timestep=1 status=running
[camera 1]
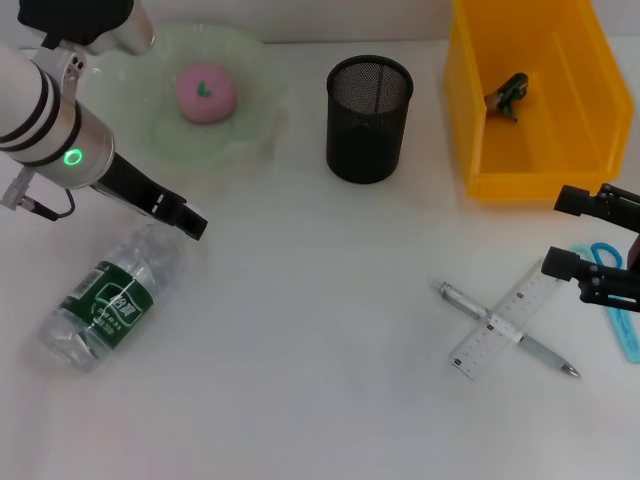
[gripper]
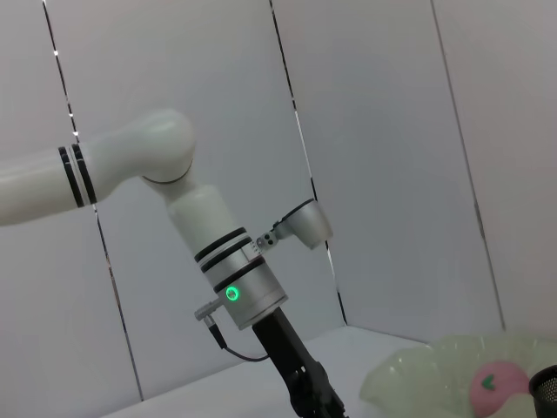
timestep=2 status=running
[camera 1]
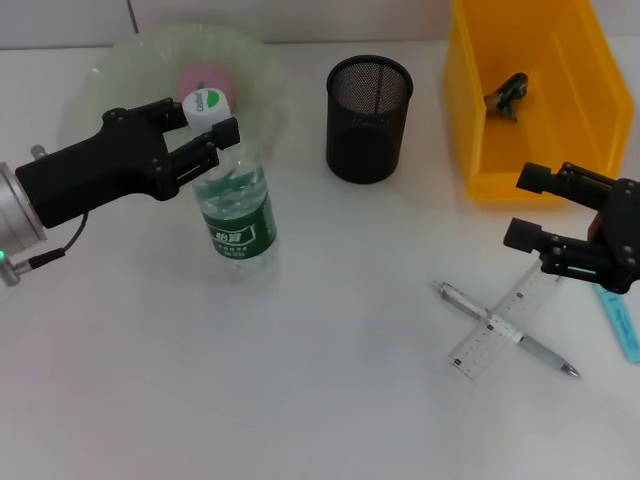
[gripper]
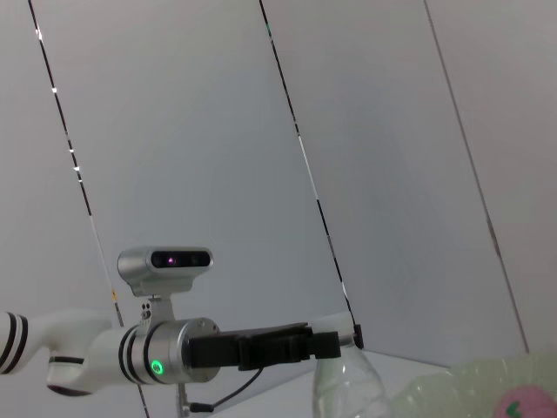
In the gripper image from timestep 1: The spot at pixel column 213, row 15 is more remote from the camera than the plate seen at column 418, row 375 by 0.345 m.
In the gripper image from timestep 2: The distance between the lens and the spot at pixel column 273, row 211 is 0.974 m.
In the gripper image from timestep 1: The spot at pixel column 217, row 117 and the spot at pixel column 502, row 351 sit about 0.612 m from each other.
